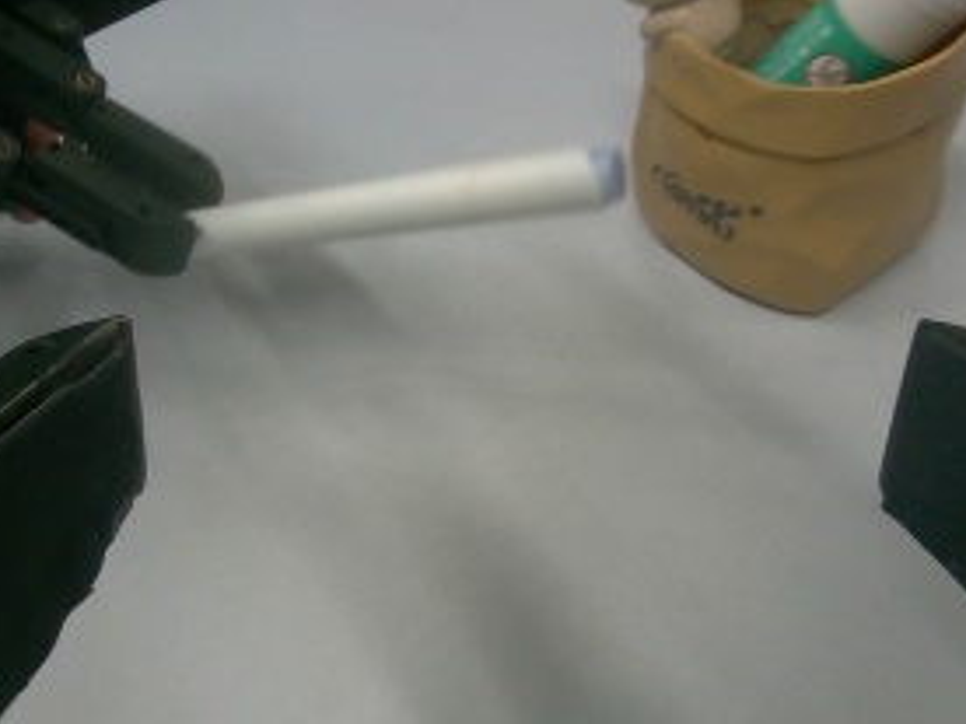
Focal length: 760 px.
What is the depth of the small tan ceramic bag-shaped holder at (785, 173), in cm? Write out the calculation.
Actual size: about 7.5 cm
Edges: (644, 66), (942, 157)
Apparent size = sqrt((942 - 644)^2 + (157 - 66)^2) = 312 px
Distance from the camera = focal length * actual size / apparent size = 760 * 7.5 / 312 = 18.3 cm
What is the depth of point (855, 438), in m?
0.188
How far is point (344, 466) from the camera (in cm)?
22.0
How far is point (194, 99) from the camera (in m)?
0.392
